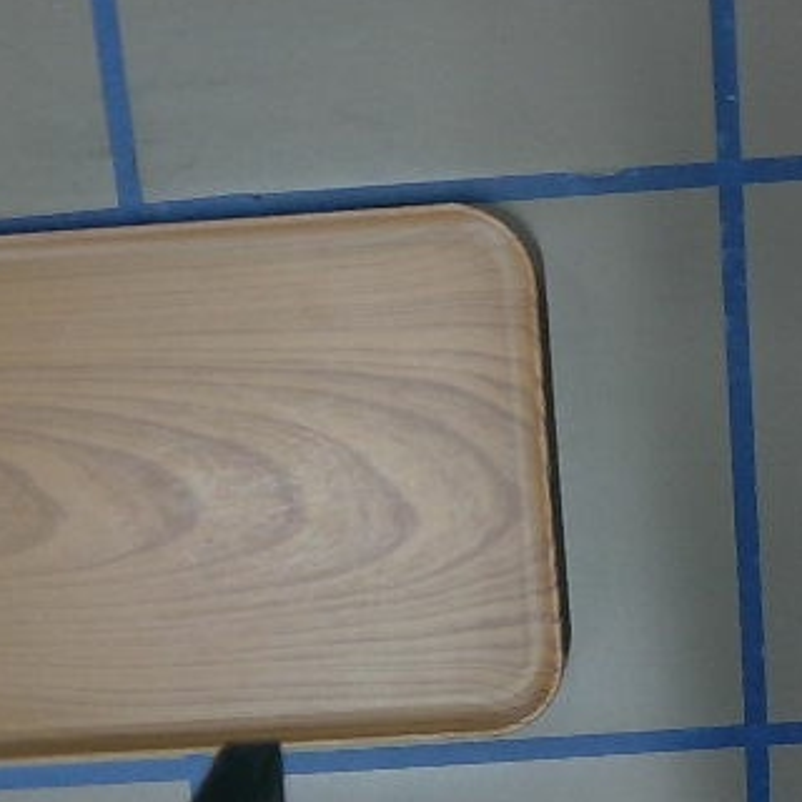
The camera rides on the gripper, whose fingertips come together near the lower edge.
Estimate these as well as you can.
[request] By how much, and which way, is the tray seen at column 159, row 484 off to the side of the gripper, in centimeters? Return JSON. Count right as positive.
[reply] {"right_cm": -17.2}
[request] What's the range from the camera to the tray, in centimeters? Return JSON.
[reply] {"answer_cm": 48.3}
